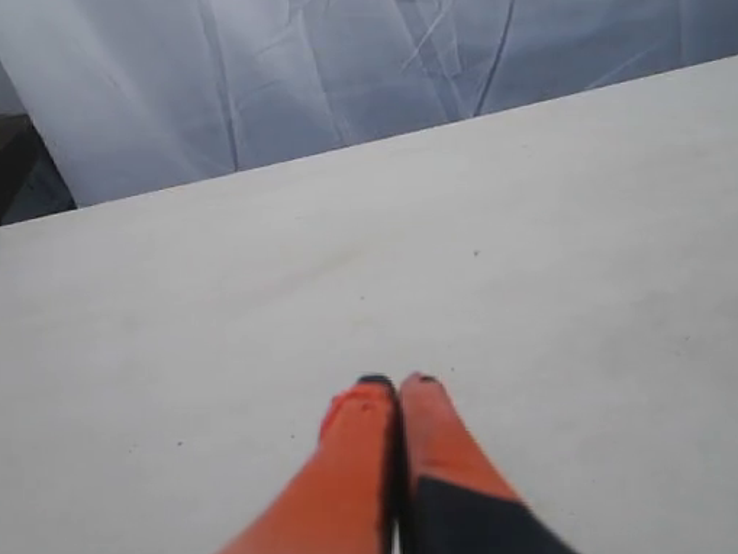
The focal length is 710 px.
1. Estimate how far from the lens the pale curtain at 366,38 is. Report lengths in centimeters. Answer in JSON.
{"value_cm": 73.5}
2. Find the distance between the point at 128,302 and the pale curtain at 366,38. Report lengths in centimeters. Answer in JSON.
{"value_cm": 38.3}
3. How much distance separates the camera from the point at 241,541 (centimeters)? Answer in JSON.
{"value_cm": 7.2}
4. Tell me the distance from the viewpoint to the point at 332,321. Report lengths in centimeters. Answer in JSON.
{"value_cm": 44.5}
